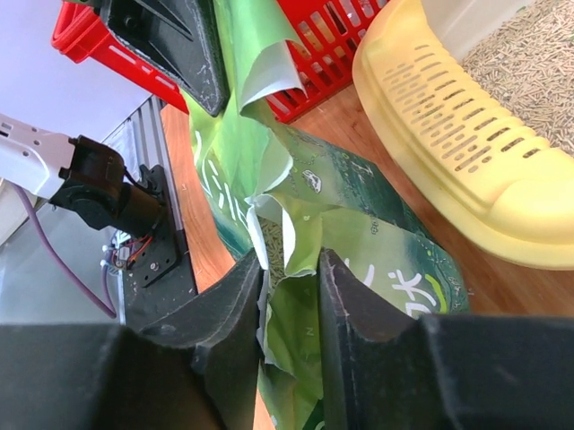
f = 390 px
Please report the distance between the lens and point [379, 285]. -> ~17 centimetres
Can you estimate how far point [231, 73] is from point [553, 135]? -> ~27 centimetres
Identify the one closer to the camera: point [553, 135] or point [186, 60]. -> Point [186, 60]
How do point [231, 73] and point [544, 189] compare, which is closer to the camera? -> Point [231, 73]
